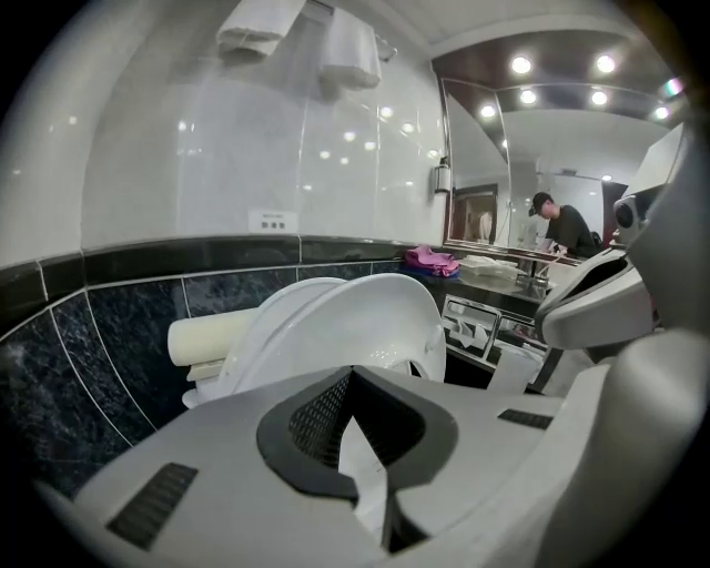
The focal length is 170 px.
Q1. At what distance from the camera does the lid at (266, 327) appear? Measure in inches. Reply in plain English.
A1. Looking through the camera, the lid at (266, 327) is about 6.3 in away.

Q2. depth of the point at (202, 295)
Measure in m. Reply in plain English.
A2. Seen from the camera, the point at (202, 295) lies at a depth of 0.255 m.

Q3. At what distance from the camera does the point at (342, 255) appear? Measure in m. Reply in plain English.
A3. The depth of the point at (342, 255) is 0.425 m.

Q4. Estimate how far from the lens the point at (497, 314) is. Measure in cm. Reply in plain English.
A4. From the lens, the point at (497, 314) is about 33.8 cm away.

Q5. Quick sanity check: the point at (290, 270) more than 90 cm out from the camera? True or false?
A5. false

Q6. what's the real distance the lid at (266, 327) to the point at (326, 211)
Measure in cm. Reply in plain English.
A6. The actual distance between the lid at (266, 327) and the point at (326, 211) is close to 30.3 cm.

